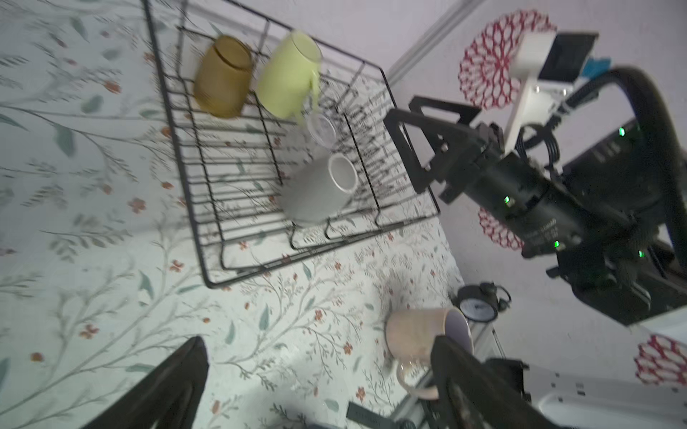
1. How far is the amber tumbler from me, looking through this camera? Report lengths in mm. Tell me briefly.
Looks like 291mm.
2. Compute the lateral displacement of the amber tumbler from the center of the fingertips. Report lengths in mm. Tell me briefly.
Around 122mm to the left.
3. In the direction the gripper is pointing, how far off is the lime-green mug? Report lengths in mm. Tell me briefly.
Around 343mm forward.
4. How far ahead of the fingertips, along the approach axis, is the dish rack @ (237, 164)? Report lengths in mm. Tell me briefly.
The dish rack: 288mm.
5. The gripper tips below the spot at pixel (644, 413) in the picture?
No.
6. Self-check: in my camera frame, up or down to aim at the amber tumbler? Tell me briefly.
Direction: up.
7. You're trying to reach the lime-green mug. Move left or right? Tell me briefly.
Left, I think.
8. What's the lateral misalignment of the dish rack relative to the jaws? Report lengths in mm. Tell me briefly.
About 133mm to the left.
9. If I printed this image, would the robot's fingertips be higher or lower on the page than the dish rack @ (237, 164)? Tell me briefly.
In the image, the robot's fingertips appear lower than the dish rack @ (237, 164).
